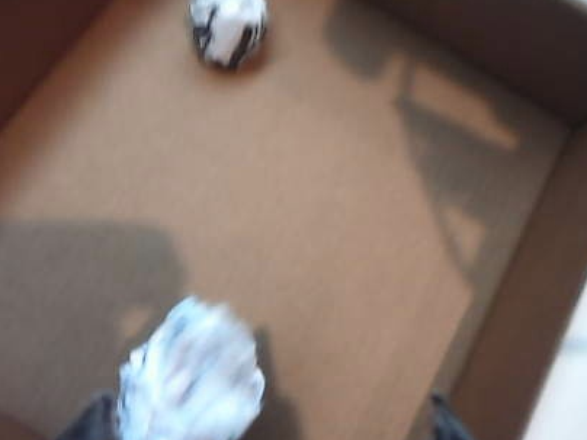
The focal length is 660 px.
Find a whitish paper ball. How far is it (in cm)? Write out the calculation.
Position in the image: (227, 6)
Endpoints: (191, 22), (266, 22)
Apparent span = 266 − 191 = 75 px
True span ≈ 2.7 cm
Distance = focal length × true span ÷ apparent span = 660 × 2.7 ÷ 75 = 23.8 cm
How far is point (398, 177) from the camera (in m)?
0.253
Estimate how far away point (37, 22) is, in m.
0.220
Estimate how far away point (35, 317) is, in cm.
21.6
